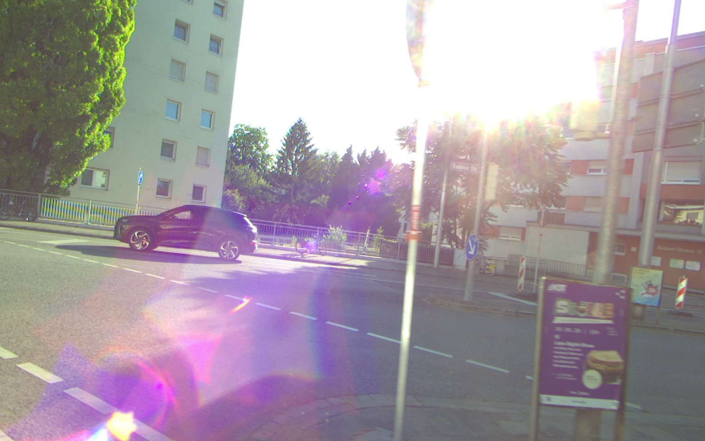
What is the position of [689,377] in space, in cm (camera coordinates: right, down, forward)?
(495, 224, 690)

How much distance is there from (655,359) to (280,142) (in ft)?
210

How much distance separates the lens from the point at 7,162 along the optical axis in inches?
910

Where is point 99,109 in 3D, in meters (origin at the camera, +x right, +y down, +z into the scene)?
(-11.94, -5.04, 20.63)

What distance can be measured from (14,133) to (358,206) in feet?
207

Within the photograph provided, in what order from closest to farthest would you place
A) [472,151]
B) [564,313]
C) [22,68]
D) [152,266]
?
1. [564,313]
2. [152,266]
3. [22,68]
4. [472,151]

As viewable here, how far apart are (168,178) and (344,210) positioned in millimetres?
47661

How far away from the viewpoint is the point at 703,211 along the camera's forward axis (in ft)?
105

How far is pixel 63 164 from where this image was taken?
808 inches

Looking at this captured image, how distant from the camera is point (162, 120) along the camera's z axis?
102ft

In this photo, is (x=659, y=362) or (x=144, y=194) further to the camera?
(x=144, y=194)

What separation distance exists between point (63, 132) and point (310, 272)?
539 inches

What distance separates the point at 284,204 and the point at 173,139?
37229 mm

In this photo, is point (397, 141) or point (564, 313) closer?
point (564, 313)

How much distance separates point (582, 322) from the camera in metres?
3.32

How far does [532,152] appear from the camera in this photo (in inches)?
899

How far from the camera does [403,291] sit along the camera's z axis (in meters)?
12.0

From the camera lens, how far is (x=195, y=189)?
33984mm

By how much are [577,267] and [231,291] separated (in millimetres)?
32386

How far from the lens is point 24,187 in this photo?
20113 millimetres

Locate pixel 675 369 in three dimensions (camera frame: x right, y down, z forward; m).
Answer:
(4.97, 2.21, 7.21)

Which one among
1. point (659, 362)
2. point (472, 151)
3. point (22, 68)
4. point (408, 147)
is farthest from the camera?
point (408, 147)
